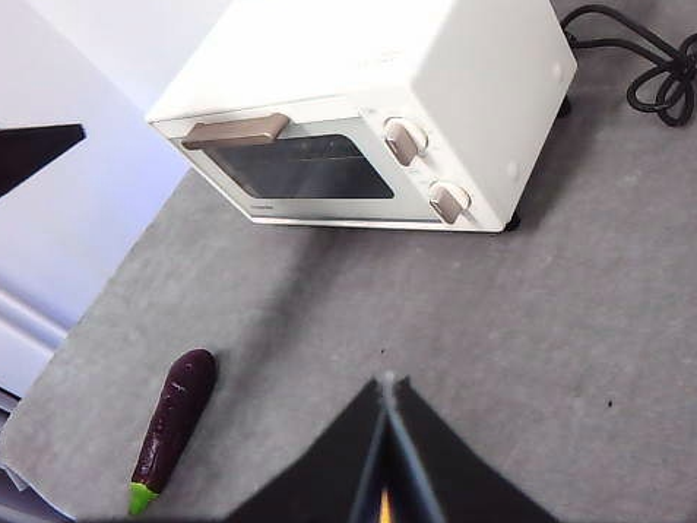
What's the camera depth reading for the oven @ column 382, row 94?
around 46.2 cm

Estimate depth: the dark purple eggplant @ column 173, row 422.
around 65.8 cm

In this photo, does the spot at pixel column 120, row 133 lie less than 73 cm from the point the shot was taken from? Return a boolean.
false

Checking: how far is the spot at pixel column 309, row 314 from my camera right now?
around 68.9 cm

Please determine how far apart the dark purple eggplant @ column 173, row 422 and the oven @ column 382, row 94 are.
around 39.1 cm

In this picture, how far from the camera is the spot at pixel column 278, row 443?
around 60.8 cm

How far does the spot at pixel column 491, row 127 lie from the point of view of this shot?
around 51.6 cm

